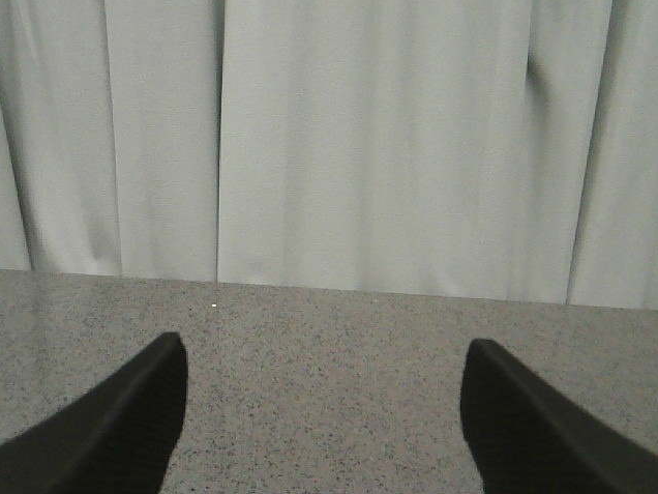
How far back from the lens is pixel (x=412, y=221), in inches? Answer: Pixel (x=412, y=221) sits about 24.9 in away.
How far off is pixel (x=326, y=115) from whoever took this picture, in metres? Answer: Depth: 0.566 m.
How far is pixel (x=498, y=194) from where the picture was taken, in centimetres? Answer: It's roughly 59.5 cm from the lens.
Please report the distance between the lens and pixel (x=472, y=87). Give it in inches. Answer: It's about 21.7 in away.
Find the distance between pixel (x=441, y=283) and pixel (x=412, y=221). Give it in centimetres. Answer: The distance is about 8.8 cm.
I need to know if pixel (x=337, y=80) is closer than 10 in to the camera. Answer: Nope.
